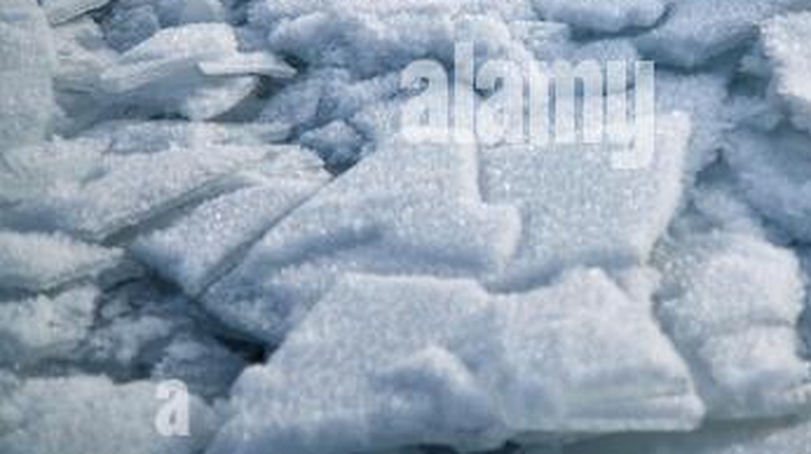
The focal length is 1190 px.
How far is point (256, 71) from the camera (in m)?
1.50
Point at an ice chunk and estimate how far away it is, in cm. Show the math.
Position in the image: (458, 370)
Endpoints: (237, 389), (673, 352)
Apparent size = sqrt((673 - 237)**2 + (389 - 352)**2) = 438 px
Physical size ~ 40.0 cm
Depth = focal length * physical size / apparent size = 1190 * 40.0 / 438 = 108.7 cm
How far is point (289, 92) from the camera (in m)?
1.50
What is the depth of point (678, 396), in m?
1.07
